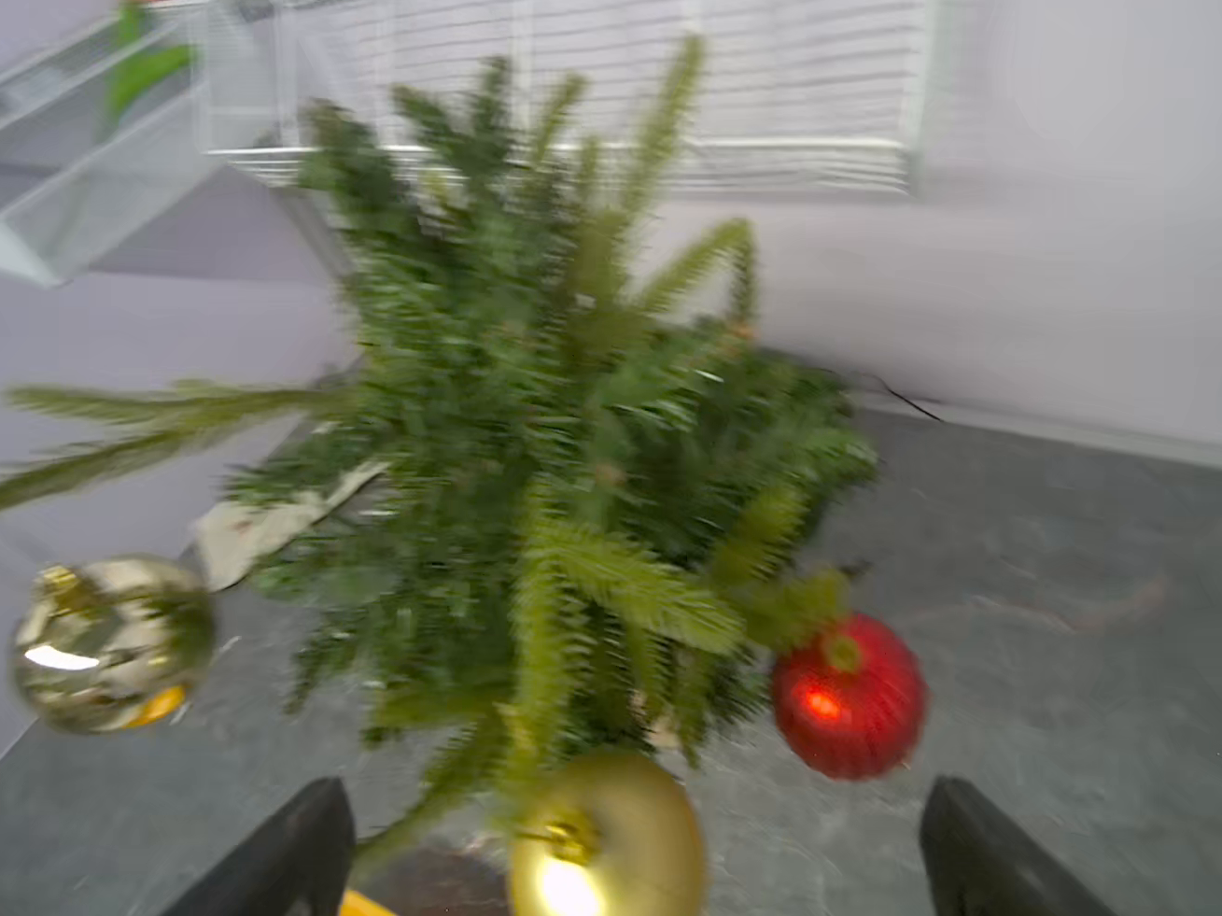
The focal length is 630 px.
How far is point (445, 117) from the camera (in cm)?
19.6
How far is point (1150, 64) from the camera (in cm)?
33.0
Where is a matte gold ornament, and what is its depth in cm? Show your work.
Location: (611, 854)
Edge pixels: (510, 873), (706, 873)
Size in the image = 706 - 510 = 196 px
Physical size ~ 5.5 cm
Depth = focal length * physical size / size in the image = 630 * 5.5 / 196 = 17.7 cm
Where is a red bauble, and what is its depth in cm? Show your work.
Location: (853, 698)
Edge pixels: (788, 744), (917, 662)
Size in the image = sqrt((917 - 788)**2 + (744 - 662)**2) = 153 px
Physical size ~ 5.2 cm
Depth = focal length * physical size / size in the image = 630 * 5.2 / 153 = 21.4 cm
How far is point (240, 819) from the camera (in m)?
0.496
